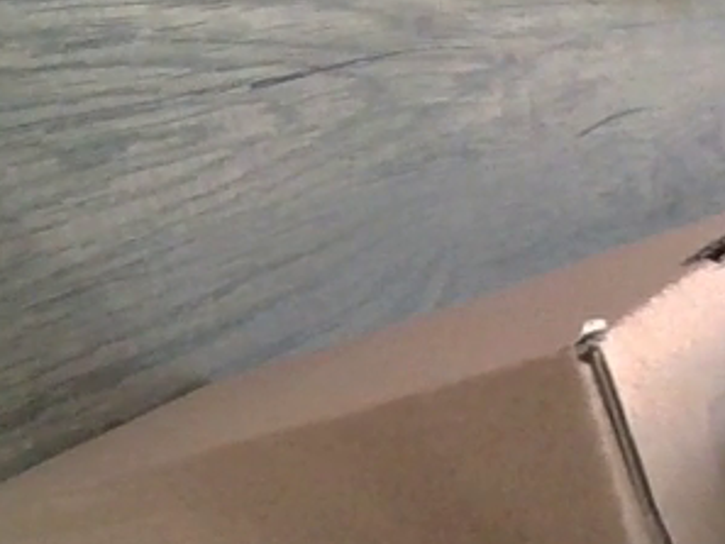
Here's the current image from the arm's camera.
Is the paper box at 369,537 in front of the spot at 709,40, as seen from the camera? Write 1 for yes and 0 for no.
1

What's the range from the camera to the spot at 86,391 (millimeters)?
251 millimeters.

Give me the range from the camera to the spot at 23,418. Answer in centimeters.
23.7 centimeters.

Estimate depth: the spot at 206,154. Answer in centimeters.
29.2 centimeters.

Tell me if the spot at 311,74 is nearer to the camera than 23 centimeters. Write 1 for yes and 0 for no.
0

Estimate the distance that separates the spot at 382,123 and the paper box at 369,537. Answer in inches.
9.6 inches.

